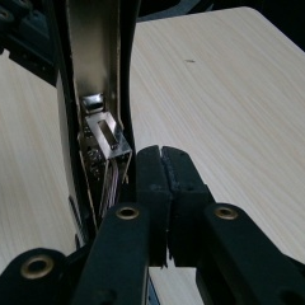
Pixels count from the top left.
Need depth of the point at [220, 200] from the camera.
30.2 cm

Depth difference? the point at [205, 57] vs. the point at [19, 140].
13.8 cm

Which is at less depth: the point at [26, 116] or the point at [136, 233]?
the point at [136, 233]

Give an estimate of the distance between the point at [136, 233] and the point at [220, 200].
25.3 cm

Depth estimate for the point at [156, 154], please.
10.2 cm

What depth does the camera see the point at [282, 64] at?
46.0 cm

